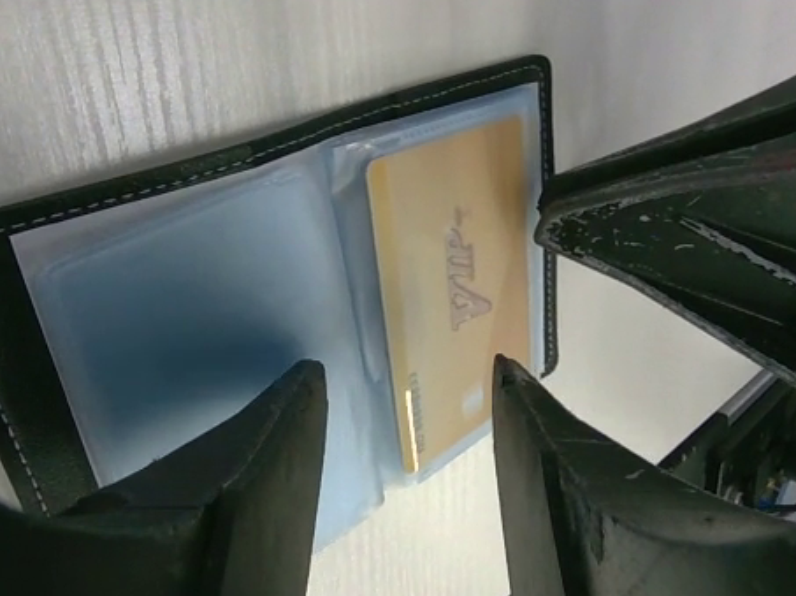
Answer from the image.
Does the card holder at <115, 313> come before or after the image centre in a left-to-right scan?
Options: before | after
before
If you faced the camera, which of your ears, left or right, would be farther from the card holder at <115, 313>?
Options: right | left
left
